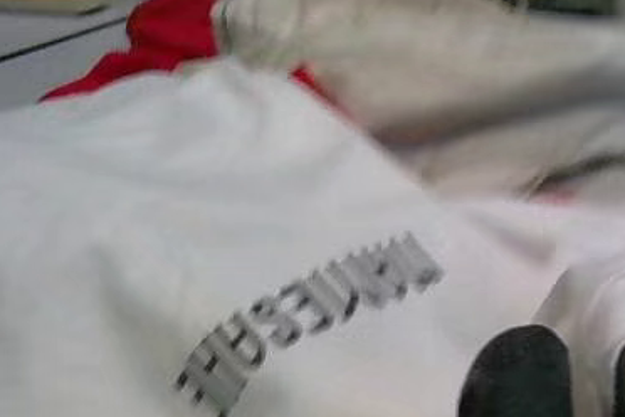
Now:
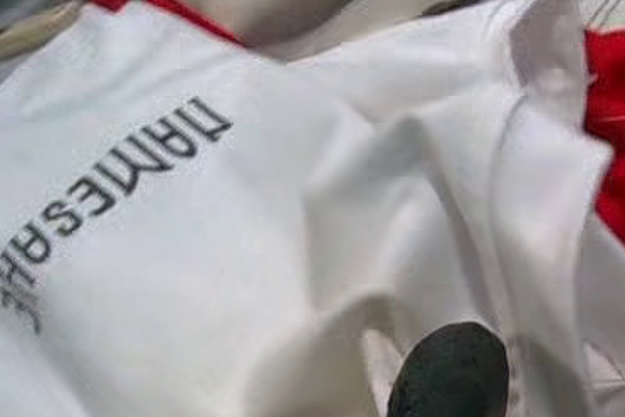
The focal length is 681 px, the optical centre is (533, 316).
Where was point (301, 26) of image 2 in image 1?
[420, 144]
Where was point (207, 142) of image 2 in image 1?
[418, 283]
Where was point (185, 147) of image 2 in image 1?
[398, 282]
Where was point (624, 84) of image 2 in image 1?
out of view
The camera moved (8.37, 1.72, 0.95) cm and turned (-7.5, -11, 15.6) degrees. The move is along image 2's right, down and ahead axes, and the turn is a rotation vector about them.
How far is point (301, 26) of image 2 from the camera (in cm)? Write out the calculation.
Match in image 1: (420, 144)
Lens distortion: small
With the camera's turn undone = (420, 144) rotated by (7.5, 11, -15.6) degrees = (493, 71)
Parallax in x = 493 - 301 = 192 px
Pixels from centre = 493 - 533 = -40 px
Depth = (focal length * move right - pixels from centre * move ahead) / parallax = (681 * 8.37 - (-40) * 0.95) / 192 = (5699.97 - (-38)) / 192 = 5737.97 / 192 = 29.9 cm
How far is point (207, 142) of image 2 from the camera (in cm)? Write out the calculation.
Match in image 1: (418, 283)
Lens distortion: small
With the camera's turn undone = (418, 283) rotated by (7.5, 11, -15.6) degrees = (531, 209)
Parallax in x = 531 - 207 = 324 px
Pixels from centre = 531 - 533 = -2 px
Depth = (focal length * move right - pixels from centre * move ahead) / parallax = (681 * 8.37 - (-2) * 0.95) / 324 = (5699.97 - (-1.9)) / 324 = 5701.87 / 324 = 17.6 cm
